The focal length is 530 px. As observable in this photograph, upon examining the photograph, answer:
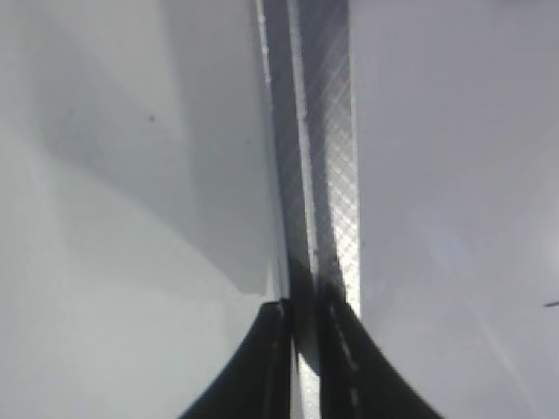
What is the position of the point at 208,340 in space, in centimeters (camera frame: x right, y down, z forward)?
(-2.0, 3.7, 15.1)

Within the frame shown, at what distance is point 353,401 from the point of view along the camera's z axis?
3.09 inches

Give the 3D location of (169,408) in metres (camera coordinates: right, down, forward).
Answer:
(-0.032, 0.059, 0.160)

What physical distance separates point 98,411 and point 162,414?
0.059 ft

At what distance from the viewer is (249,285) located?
14.4cm

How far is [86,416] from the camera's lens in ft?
0.518

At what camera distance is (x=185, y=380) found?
0.156m

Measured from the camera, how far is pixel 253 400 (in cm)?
7.9

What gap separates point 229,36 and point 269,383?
7.1cm

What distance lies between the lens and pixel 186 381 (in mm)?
157

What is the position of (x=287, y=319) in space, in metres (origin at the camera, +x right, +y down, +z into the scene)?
(0.002, 0.022, 0.107)

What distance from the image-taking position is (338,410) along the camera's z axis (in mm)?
84

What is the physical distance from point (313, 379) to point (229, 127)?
0.066 metres

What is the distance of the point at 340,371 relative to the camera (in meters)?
0.088

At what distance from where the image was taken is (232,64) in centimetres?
11.6
